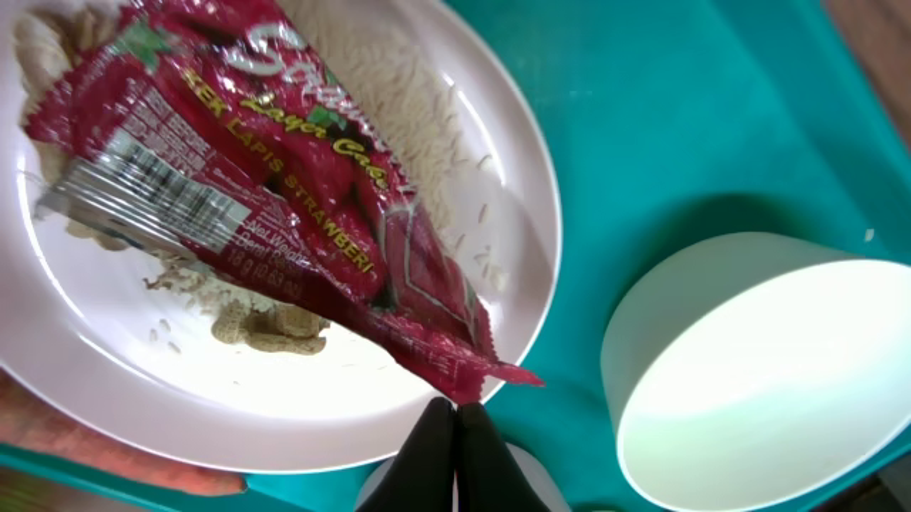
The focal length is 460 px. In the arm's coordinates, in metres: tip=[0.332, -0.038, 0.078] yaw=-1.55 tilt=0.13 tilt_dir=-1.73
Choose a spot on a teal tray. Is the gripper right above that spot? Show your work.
Teal tray: at (719, 132)
Going straight down, the gripper lands at: (440, 345)
Error right in the image ≈ 0.102 m
Error up in the image ≈ 0.040 m
Image right, in the arm's axes = (cos(yaw), sin(yaw)) = (cos(-1.55), sin(-1.55)) = (0.021, -1.000)
Image up, in the arm's axes = (-sin(yaw), cos(yaw)) = (1.000, 0.021)
Move = error right × image right + error up × image up = 0.102 × (0.021, -1.000) + 0.040 × (1.000, 0.021) = (0.042, -0.101) m
Target = tip + move = (0.332, -0.038) + (0.042, -0.101) = (0.374, -0.139) m
Length of the move = √(0.042² + (-0.101)²) = 0.109 m
Lined up (within 0.02 m)? 0.109 ≥ 0.02, so no
